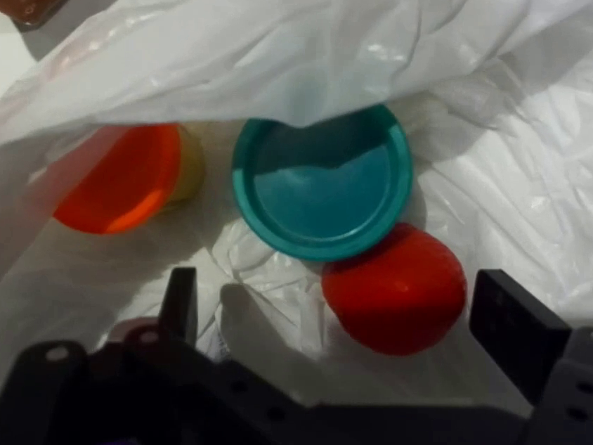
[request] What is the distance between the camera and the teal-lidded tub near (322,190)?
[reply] It's 152 mm away.
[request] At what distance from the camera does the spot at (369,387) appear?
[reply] 200 mm.
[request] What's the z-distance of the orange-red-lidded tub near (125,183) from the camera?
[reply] The camera is 154 mm from the orange-red-lidded tub near (125,183).
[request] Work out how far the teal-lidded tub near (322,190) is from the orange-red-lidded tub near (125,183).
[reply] That's roughly 60 mm.
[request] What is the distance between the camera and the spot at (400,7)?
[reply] Looks like 123 mm.
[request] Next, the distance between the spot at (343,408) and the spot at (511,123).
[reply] Roughly 129 mm in a straight line.
